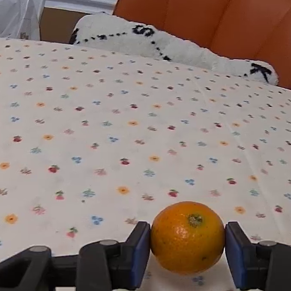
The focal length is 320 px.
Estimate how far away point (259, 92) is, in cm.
45.3
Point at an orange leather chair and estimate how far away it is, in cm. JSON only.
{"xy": [223, 13], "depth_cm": 74.4}
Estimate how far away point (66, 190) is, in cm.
20.4
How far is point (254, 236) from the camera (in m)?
0.224
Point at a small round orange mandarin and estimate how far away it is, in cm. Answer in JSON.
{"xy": [187, 237], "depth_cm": 14.1}
